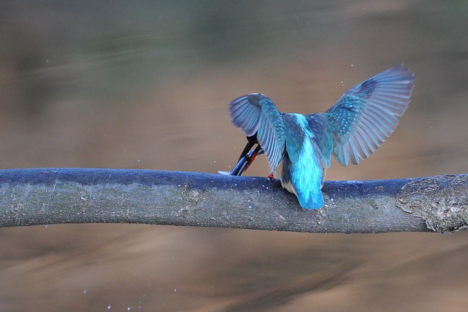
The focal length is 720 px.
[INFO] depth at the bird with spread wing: 50.9 centimetres
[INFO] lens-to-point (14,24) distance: 70.4 centimetres
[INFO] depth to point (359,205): 46.8 centimetres
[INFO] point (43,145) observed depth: 70.1 centimetres
